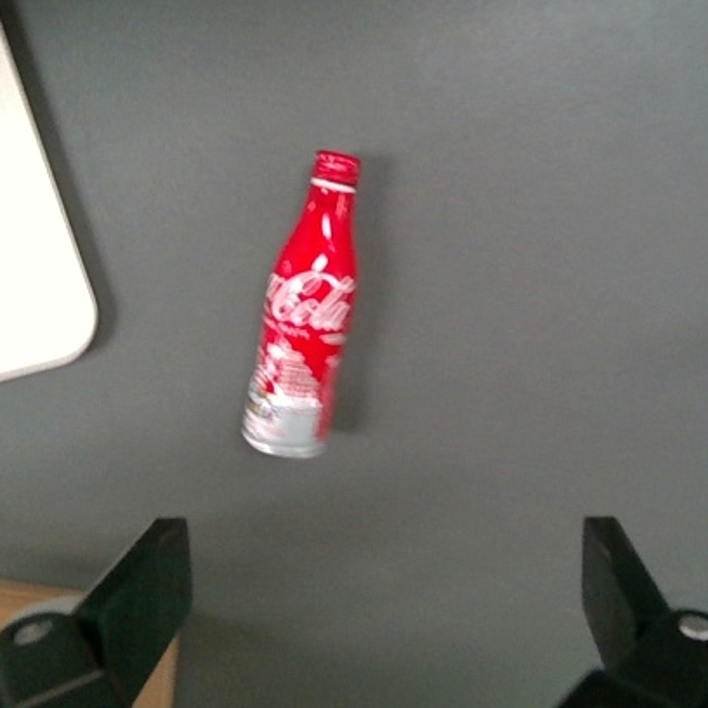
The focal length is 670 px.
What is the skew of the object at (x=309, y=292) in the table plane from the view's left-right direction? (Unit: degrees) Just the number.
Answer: 78
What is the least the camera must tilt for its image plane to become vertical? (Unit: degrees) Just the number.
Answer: 76
